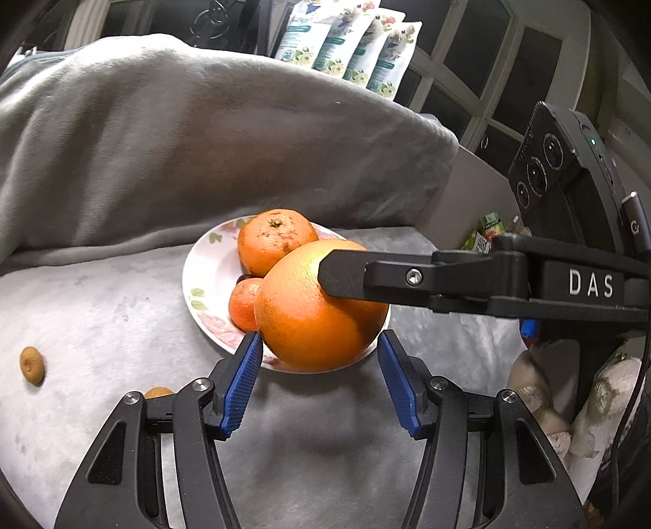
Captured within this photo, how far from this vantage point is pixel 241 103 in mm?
175

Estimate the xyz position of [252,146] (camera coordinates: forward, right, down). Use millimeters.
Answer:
(210, -65, -118)

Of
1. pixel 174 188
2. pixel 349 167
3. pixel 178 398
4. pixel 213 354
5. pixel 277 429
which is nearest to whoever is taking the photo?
pixel 178 398

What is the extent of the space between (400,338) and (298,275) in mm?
164

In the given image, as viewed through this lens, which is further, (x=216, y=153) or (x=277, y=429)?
(x=216, y=153)

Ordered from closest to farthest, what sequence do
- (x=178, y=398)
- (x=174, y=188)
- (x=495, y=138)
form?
1. (x=178, y=398)
2. (x=174, y=188)
3. (x=495, y=138)

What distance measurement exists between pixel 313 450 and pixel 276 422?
0.031m

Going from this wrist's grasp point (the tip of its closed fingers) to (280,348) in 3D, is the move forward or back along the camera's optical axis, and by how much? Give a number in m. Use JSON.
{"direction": "back", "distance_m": 0.023}

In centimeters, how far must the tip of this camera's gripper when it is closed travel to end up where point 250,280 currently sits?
7.1

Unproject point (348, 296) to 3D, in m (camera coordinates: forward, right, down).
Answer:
(0.093, 0.010, 0.010)

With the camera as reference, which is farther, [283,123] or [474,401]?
[283,123]

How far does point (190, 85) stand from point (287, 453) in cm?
27.4

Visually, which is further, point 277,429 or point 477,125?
point 477,125

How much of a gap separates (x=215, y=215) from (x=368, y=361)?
8.29 inches

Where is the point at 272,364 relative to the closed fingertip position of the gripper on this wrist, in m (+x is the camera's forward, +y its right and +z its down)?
(0.010, -0.029, 0.021)

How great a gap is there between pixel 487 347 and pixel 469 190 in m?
0.394

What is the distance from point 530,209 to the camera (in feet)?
0.370

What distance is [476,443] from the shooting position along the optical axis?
0.474ft

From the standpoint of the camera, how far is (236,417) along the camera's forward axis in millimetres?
73

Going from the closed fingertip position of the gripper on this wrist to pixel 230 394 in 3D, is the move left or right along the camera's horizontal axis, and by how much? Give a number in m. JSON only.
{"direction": "left", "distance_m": 0.030}

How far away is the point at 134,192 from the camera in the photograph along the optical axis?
0.173 metres

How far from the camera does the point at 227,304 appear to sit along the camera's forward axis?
188 millimetres

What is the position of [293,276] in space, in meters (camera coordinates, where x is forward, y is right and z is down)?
(0.109, -0.012, 0.002)

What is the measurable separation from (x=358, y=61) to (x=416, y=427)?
0.521 metres

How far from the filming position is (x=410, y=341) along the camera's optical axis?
23.3 cm

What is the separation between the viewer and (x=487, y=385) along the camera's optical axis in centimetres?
20.3

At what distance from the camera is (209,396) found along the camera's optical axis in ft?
0.233
